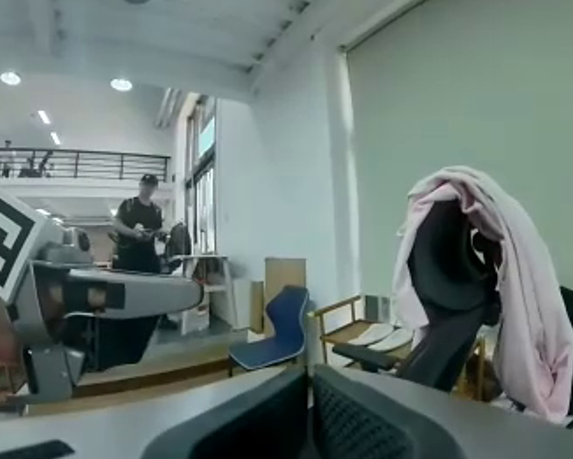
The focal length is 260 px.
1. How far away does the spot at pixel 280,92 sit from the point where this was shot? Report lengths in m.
2.31
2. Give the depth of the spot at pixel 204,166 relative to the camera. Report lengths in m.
5.51
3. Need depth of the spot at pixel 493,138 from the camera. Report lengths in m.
1.02
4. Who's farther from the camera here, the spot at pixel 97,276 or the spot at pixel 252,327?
spot at pixel 252,327
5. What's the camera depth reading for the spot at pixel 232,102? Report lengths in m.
3.36
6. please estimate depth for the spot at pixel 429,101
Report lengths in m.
1.30
